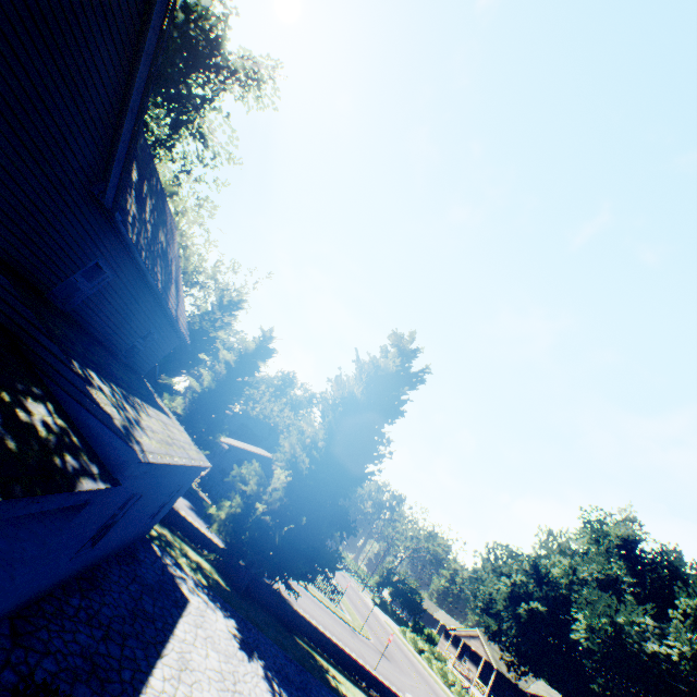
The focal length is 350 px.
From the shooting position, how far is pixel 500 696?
44.5 meters

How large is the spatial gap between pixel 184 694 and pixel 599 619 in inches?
1184

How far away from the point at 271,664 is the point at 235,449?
85.1 ft

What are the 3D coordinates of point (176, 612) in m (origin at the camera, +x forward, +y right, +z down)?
(10.66, -5.25, 8.08)

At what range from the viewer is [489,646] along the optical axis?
45.1 m

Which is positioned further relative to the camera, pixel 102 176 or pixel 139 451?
pixel 102 176

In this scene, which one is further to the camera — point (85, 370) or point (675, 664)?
point (675, 664)

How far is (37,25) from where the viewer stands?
528 cm

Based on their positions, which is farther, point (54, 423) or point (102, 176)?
point (102, 176)

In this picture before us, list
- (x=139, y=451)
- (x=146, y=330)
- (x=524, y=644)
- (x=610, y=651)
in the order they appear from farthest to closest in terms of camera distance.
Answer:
(x=524, y=644), (x=610, y=651), (x=146, y=330), (x=139, y=451)

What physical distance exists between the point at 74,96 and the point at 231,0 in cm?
2859

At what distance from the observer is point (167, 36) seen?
6.42 m

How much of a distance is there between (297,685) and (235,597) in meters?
4.53

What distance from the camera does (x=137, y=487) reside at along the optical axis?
25.4 feet

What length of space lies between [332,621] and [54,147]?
29.9 meters

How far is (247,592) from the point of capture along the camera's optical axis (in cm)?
1645

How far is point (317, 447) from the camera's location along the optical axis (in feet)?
59.8

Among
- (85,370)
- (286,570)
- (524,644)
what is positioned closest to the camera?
(85,370)

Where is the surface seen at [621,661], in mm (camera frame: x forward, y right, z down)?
(24281, 19008, 21815)

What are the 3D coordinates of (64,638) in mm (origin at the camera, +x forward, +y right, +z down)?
(6816, -5549, 5677)

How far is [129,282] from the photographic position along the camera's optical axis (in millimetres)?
10914

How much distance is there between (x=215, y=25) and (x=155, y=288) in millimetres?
19656

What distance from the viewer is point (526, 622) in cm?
3106
